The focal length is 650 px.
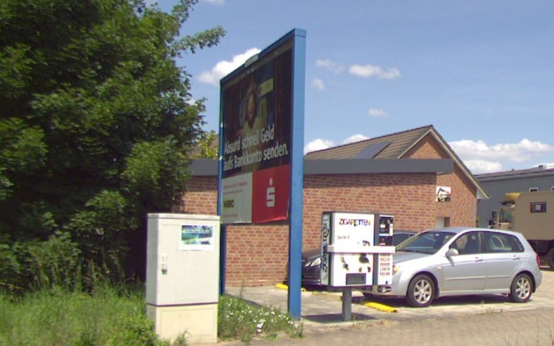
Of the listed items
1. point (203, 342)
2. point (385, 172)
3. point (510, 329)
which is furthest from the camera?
point (385, 172)

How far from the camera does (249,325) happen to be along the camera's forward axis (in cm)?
809

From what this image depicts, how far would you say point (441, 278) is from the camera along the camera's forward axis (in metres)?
11.7

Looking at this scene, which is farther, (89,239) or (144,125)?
(144,125)

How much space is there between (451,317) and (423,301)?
1445 millimetres

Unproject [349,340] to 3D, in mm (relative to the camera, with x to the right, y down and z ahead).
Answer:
(884, 1971, 7826)

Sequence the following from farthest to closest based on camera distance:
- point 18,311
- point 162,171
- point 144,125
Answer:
point 144,125 → point 162,171 → point 18,311

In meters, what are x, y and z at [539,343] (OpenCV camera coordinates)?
(3.39, 2.10, 7.95)

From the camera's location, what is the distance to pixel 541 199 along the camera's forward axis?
26817mm

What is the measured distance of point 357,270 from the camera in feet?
30.3

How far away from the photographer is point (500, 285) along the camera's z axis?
40.6 ft

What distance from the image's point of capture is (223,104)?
43.4 feet

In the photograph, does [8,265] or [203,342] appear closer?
[203,342]

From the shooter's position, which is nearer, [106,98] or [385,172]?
[106,98]

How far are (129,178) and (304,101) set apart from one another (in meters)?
3.94

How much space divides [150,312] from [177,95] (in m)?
6.65

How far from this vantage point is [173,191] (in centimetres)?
1286

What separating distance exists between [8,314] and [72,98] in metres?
5.29

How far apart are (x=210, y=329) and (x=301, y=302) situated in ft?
14.2

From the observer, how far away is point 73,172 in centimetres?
1307

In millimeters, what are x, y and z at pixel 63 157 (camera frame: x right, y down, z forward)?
(-3747, -232, 12277)

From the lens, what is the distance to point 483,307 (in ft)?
37.4

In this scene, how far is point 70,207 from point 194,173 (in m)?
3.27
